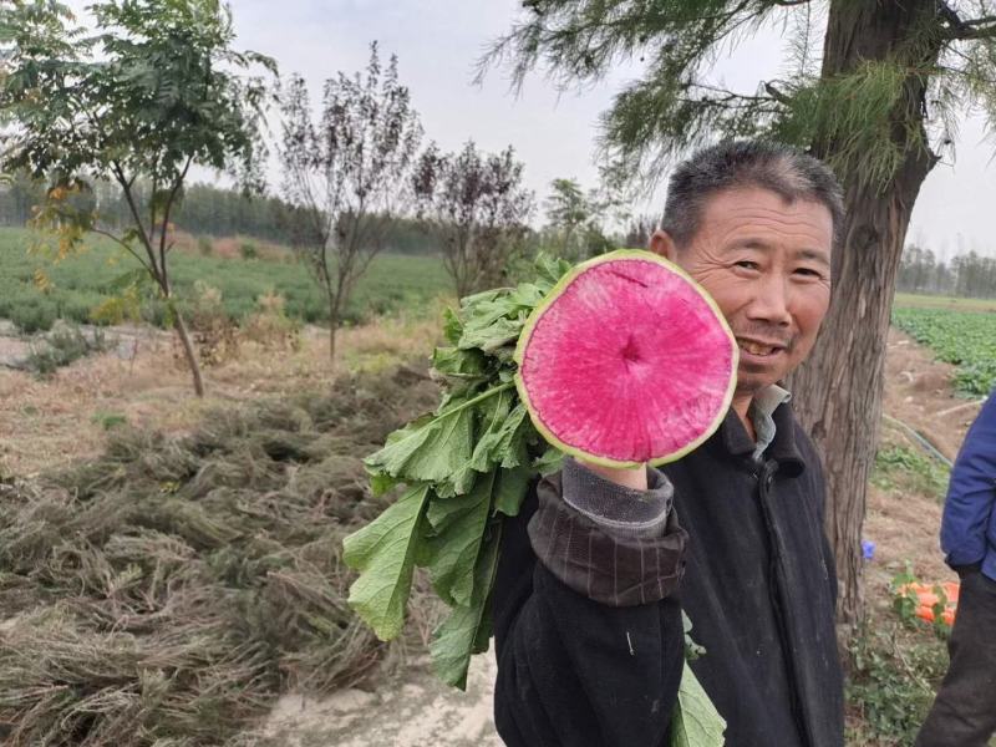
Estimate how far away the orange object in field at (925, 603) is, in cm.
389.1
